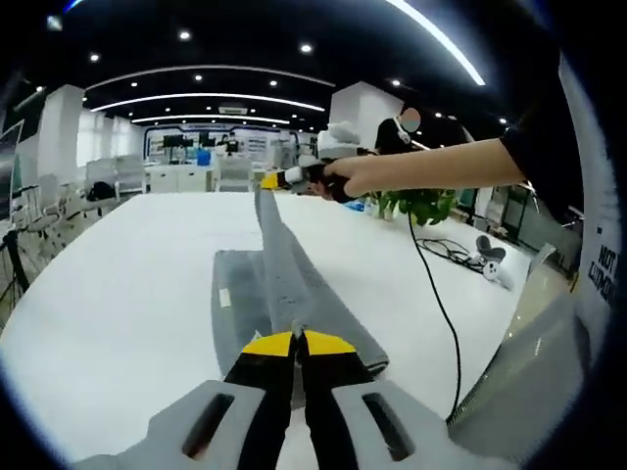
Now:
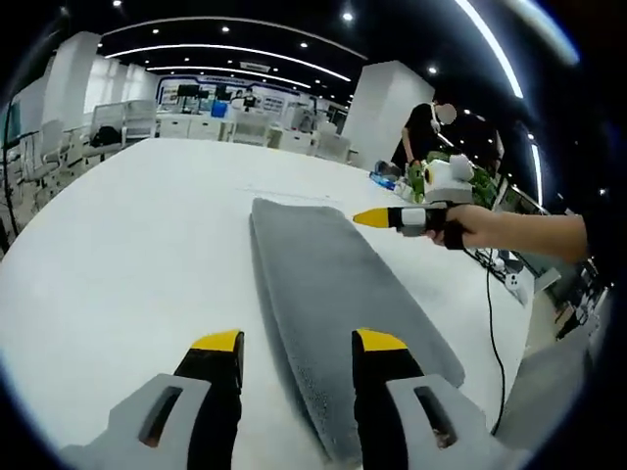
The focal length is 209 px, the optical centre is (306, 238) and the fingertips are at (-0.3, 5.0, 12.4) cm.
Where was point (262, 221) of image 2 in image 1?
[221, 270]
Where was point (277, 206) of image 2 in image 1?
[236, 253]
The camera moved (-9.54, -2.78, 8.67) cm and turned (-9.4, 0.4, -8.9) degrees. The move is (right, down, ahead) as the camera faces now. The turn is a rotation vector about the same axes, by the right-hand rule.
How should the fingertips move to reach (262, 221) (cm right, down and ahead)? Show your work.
Match in image 1: (221, 270)
Lens distortion: too large to triangulate
Depth by eye ≈ 30.8 cm
Right of the camera ≈ -6.7 cm
Down from the camera ≈ -2.5 cm
Offset = (right, down, depth) - fingertips = (-6.7, -2.5, 30.8) - (-0.3, 5.0, 12.4) = (-6.4, -7.5, 18.4) cm
Between the fingers? no
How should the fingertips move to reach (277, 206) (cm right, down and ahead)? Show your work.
Match in image 1: (236, 253)
Lens distortion: too large to triangulate
Depth by eye ≈ 36.4 cm
Right of the camera ≈ -5.2 cm
Down from the camera ≈ -5.7 cm
Offset = (right, down, depth) - fingertips = (-5.2, -5.7, 36.4) - (-0.3, 5.0, 12.4) = (-4.9, -10.7, 24.0) cm
Between the fingers? no
